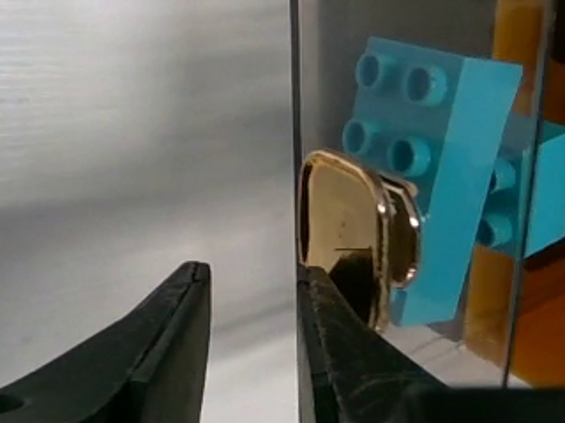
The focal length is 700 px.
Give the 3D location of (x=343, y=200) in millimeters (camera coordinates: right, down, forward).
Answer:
(13, -3, 149)

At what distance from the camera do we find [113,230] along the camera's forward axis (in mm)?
247

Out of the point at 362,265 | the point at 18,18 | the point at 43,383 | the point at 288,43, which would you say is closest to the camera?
the point at 43,383

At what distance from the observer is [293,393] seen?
1.083ft

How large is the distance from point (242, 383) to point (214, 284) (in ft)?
0.182

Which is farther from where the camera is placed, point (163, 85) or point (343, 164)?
point (163, 85)

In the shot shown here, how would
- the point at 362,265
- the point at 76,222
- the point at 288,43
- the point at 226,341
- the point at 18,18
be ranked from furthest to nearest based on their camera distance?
the point at 226,341, the point at 288,43, the point at 76,222, the point at 18,18, the point at 362,265

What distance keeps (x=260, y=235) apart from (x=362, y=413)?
21.6cm

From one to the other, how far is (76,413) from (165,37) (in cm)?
18.2

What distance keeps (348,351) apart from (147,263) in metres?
0.175

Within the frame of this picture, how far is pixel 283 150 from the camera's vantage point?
27.8cm

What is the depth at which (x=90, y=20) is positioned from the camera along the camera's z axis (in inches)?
8.54

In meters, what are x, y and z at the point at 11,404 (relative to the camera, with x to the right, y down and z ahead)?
(-0.029, 0.021, 0.074)

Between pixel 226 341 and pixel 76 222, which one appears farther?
pixel 226 341

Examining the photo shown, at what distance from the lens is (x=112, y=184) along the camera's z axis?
240mm

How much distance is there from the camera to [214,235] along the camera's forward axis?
27.2cm

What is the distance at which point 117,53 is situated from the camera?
0.225m

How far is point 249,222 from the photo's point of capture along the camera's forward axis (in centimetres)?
28.0

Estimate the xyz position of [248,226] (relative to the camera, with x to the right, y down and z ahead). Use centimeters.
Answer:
(-1.4, 0.6, 28.0)

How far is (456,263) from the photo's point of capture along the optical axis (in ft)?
0.510

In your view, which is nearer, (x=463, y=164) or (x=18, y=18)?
(x=463, y=164)

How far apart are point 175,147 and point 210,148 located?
0.048 feet

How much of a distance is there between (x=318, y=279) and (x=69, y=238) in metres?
0.133
